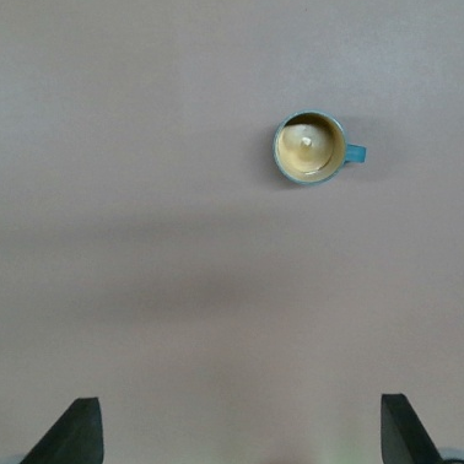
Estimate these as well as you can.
Operator: Does the cup at (312,150) stretch wider than 39 mm?
Options: No | Yes
Robot: Yes
